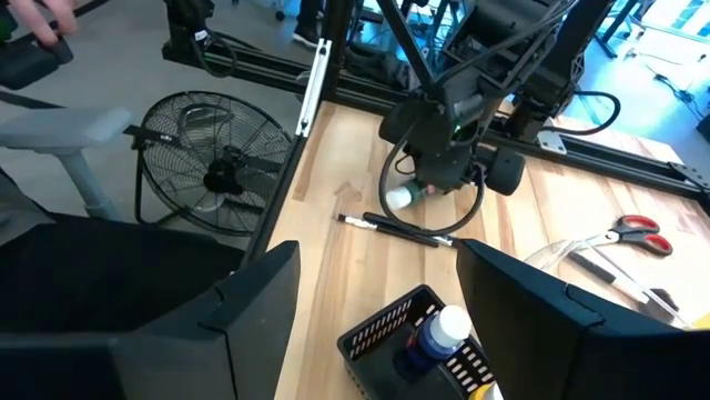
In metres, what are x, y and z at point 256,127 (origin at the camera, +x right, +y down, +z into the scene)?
(-0.291, -0.212, 1.082)

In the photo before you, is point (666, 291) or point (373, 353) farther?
point (666, 291)

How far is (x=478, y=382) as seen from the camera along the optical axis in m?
0.33

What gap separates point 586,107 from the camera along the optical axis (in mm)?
2549

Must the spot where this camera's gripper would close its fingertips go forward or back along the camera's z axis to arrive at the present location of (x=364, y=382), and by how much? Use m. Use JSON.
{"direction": "forward", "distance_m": 0.183}

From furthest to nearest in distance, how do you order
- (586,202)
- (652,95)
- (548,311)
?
(652,95) > (586,202) > (548,311)

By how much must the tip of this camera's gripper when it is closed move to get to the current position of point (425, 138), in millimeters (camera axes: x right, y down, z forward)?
(59, -77, 244)

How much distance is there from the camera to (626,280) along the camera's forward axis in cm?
48.9

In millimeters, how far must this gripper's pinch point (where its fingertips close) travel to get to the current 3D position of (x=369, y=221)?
353

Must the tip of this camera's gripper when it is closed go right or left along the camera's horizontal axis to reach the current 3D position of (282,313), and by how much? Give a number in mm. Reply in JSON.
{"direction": "left", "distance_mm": 28}

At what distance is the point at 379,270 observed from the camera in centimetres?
42.1

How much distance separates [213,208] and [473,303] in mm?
1250

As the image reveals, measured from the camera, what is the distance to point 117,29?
84.18 inches

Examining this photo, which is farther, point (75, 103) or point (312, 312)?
point (75, 103)

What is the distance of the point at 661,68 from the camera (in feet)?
11.60

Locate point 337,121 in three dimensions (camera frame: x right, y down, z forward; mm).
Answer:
(-27, -126, 598)

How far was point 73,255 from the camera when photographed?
1.683 feet

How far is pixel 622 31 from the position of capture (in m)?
3.83

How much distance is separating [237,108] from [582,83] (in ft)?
10.24

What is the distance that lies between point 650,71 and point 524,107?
4162mm

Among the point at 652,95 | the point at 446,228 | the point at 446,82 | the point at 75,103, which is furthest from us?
the point at 652,95

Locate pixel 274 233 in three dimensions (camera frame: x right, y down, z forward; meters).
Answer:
(-0.093, 0.041, 0.423)

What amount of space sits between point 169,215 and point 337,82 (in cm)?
94.9

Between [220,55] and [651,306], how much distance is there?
75.0cm

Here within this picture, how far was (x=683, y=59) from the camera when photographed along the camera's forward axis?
3.52 metres

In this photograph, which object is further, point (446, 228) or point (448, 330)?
point (446, 228)

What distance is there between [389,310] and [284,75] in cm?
46.0
